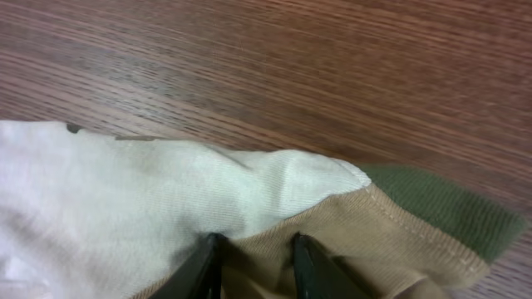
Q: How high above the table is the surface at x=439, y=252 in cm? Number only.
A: 0.0
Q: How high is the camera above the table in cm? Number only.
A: 11.2
